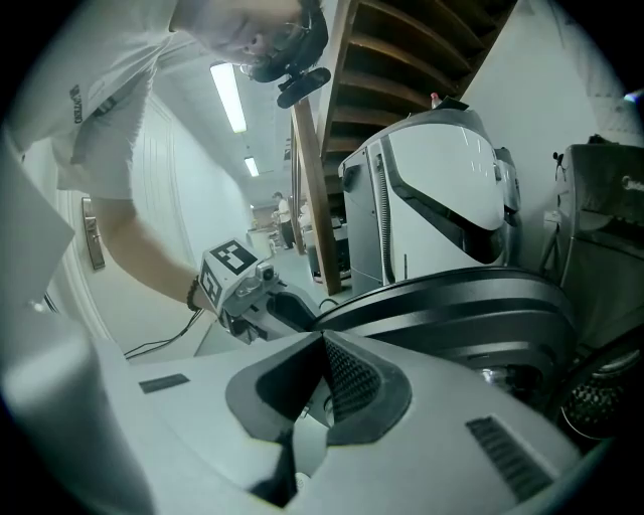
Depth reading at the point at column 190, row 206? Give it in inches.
It's roughly 51.8 inches from the lens.

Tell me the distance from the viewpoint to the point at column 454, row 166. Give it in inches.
I'd estimate 12.0 inches.

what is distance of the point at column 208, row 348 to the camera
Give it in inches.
That's 43.5 inches.

